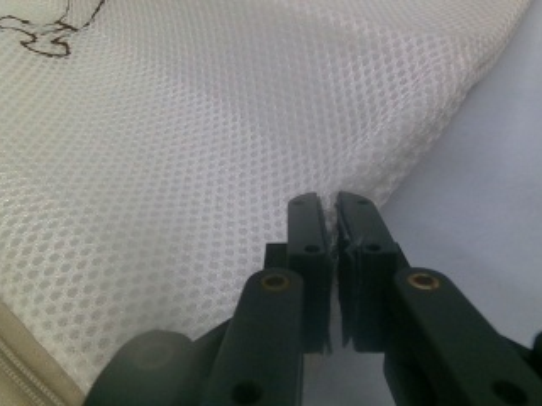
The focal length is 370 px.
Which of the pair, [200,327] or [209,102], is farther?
[209,102]

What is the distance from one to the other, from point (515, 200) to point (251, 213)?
0.313 ft

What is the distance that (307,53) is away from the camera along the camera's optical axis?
0.555 feet

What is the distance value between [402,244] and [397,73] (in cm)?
7.1

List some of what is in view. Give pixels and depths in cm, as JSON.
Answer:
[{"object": "drawing", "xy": [48, 29], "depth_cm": 20.3}, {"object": "bag", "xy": [192, 144], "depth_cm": 16.3}]

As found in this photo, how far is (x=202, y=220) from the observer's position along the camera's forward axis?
12.5cm

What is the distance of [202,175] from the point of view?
0.146m

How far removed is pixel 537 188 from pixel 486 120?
0.115 feet

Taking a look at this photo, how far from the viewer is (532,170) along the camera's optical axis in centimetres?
13.3

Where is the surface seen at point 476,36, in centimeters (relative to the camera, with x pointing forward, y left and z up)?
(16.1, -9.4, 7.6)

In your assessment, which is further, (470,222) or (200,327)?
(470,222)

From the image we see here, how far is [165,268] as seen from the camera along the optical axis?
108mm

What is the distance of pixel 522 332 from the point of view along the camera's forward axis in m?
0.105

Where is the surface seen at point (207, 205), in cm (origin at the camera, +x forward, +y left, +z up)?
(13.2, 2.2, -0.1)

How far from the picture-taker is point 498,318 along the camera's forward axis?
4.26 inches

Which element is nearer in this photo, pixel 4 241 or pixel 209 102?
pixel 4 241

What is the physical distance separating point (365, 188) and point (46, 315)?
0.313 ft

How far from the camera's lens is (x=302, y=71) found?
6.56 inches
